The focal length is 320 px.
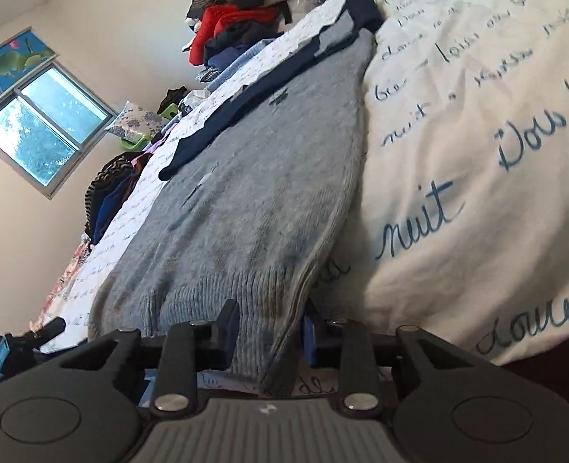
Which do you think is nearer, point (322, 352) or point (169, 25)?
point (322, 352)

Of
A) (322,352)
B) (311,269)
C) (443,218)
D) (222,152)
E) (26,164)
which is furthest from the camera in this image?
(26,164)

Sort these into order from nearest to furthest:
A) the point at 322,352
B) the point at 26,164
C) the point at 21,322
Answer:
1. the point at 322,352
2. the point at 21,322
3. the point at 26,164

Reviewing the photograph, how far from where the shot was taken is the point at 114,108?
2.620 m

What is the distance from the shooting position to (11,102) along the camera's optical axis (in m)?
1.842

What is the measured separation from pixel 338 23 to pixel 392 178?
0.359 m

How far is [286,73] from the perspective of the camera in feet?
1.389

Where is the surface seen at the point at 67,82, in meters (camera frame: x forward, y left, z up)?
(2.322, 2.028, 1.417)

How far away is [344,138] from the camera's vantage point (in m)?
0.193

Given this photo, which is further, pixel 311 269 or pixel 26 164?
pixel 26 164

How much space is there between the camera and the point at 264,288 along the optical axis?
0.512 feet

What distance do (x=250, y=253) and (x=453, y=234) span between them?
4.45 inches

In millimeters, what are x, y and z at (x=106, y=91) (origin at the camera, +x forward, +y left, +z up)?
(2583, 1703, 1368)

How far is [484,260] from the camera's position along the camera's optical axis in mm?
101

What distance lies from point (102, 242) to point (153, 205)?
35.4 cm

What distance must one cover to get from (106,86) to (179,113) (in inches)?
77.13

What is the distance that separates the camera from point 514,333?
0.311 feet

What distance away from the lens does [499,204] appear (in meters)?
0.098

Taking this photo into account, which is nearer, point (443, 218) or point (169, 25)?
point (443, 218)

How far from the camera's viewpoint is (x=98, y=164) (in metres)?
2.389

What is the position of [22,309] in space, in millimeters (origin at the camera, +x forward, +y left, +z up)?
(1628, 1778, -535)

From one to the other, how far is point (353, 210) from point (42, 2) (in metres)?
4.006

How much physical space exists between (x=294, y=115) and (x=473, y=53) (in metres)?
0.178
